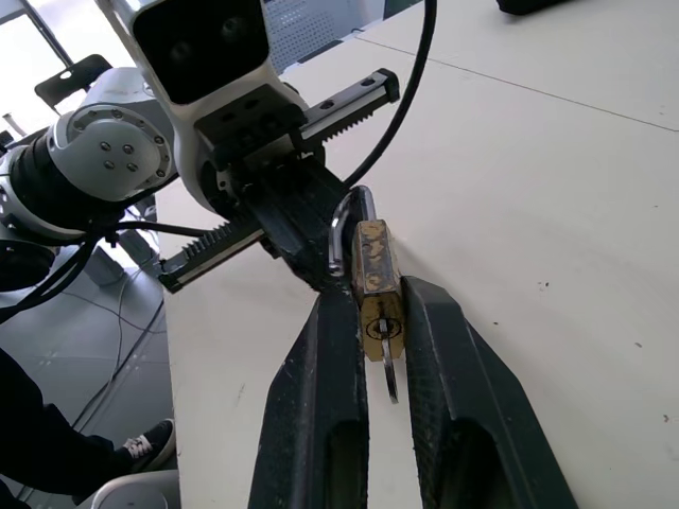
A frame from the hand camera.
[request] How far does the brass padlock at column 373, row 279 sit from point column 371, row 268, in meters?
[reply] 0.003 m
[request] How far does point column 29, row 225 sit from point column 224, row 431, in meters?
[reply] 0.170 m
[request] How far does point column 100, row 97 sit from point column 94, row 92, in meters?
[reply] 0.009 m
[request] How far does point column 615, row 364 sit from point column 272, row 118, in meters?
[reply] 0.178 m
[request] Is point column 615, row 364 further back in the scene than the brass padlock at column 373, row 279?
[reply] yes
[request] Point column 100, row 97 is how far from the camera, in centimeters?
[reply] 21.1 cm
